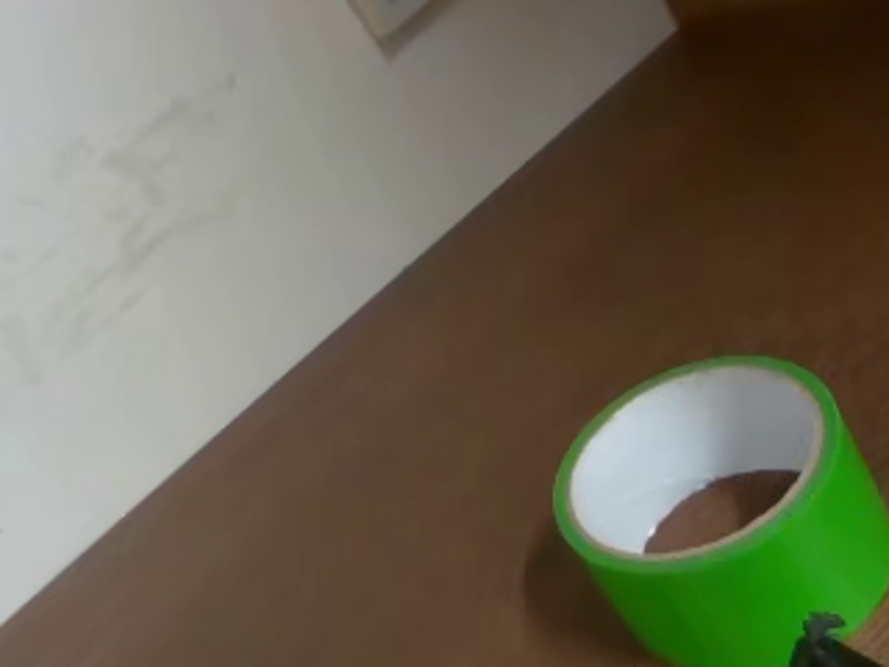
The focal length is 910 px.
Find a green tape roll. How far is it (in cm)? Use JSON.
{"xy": [726, 418], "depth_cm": 30.8}
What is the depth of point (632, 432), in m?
0.315
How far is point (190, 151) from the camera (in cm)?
60.2
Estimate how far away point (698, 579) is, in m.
0.247
